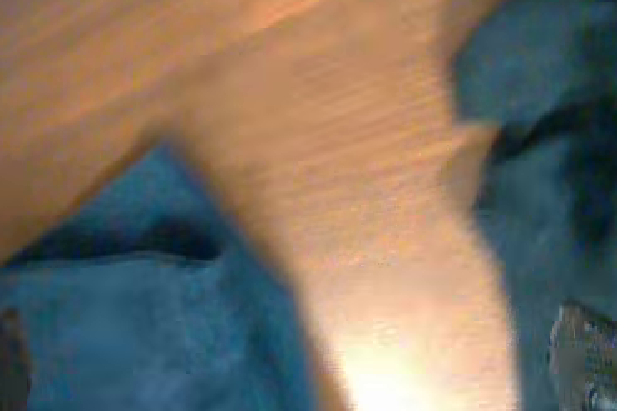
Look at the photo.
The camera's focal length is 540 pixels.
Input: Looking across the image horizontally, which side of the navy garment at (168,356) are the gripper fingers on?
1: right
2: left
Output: 1
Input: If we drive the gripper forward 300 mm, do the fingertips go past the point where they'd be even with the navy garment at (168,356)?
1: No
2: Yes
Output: 2
